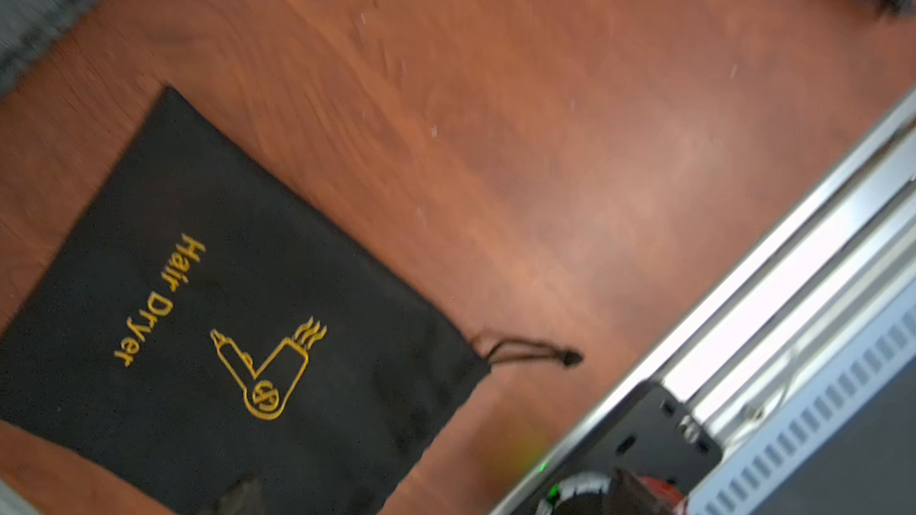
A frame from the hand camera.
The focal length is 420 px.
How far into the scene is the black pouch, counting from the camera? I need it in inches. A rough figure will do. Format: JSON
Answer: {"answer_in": 10}
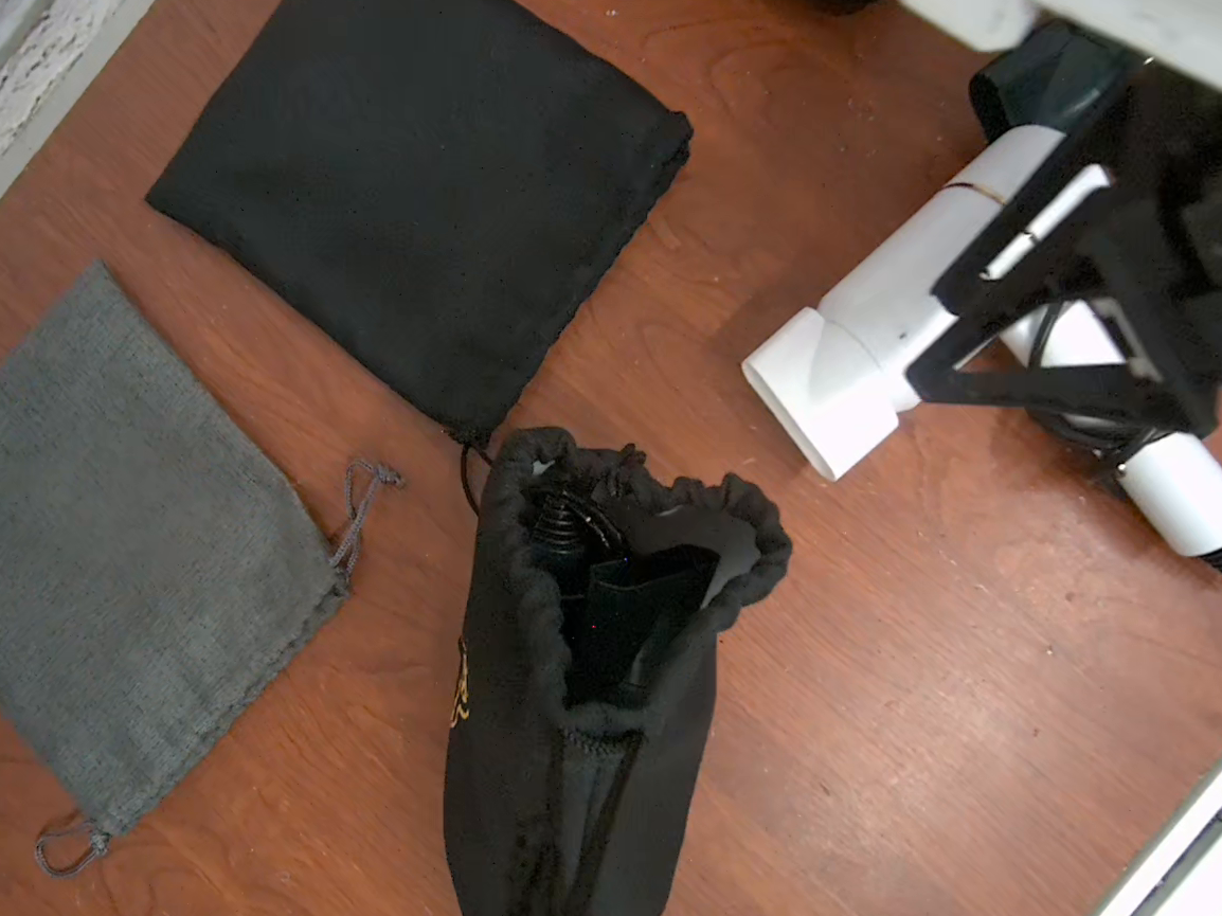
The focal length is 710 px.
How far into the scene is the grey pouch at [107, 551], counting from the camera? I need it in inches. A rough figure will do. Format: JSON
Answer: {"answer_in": 16}
